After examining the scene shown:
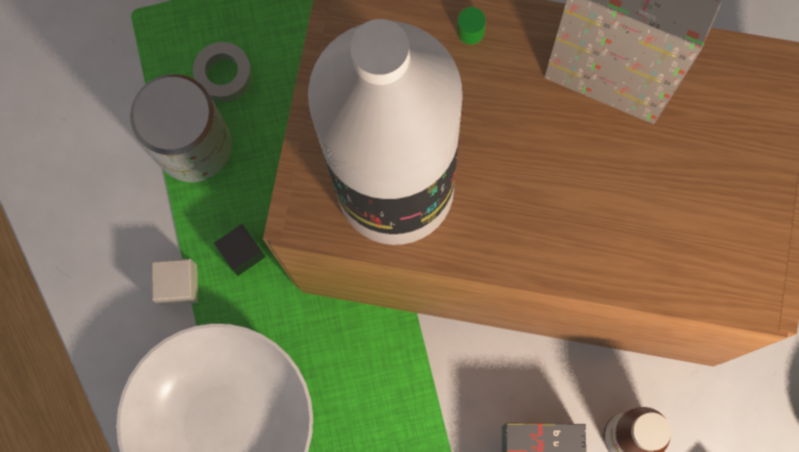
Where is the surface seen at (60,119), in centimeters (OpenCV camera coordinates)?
(-32.8, -10.4, 121.0)

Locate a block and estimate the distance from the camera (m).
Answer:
[239, 250], 1.145 m

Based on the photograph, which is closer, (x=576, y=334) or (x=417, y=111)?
(x=417, y=111)

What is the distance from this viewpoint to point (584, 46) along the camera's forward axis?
85.8 cm

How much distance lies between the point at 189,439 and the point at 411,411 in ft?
0.669

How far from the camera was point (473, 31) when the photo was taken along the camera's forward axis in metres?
0.936

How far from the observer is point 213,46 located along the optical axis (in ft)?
3.934

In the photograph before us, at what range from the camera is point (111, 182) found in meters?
1.196

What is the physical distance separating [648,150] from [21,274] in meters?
1.296

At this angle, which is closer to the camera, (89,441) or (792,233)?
(792,233)

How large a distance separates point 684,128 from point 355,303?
1.212 feet

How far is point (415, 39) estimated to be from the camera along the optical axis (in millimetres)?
687

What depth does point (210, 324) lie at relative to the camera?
3.670 ft

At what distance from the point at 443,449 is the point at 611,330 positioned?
206 mm

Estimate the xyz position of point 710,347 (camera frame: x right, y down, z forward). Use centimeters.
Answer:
(25.8, 10.1, 103.3)

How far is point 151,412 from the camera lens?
1134 mm

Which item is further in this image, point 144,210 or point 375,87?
point 144,210

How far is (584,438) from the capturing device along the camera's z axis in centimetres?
106.8
